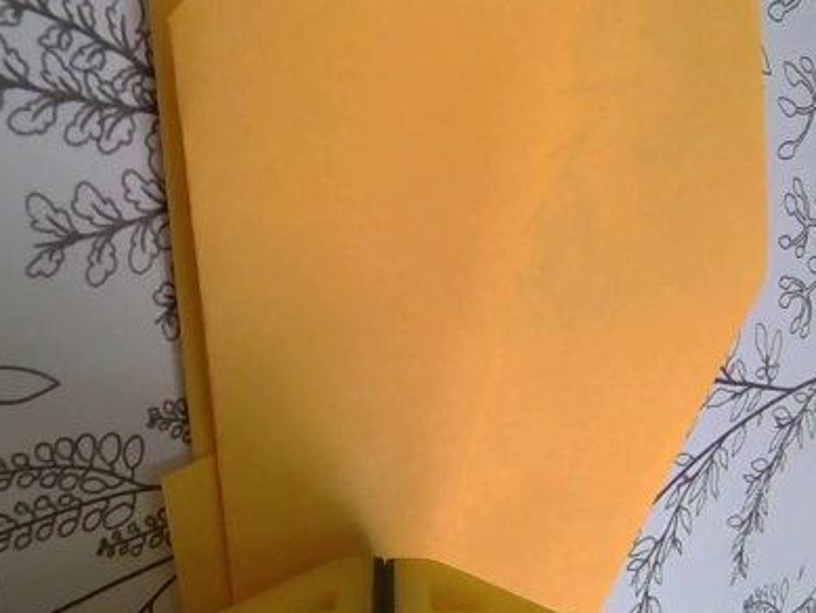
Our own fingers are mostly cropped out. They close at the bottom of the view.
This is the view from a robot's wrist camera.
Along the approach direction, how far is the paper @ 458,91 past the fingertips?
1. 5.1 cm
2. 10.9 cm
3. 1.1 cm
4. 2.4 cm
4
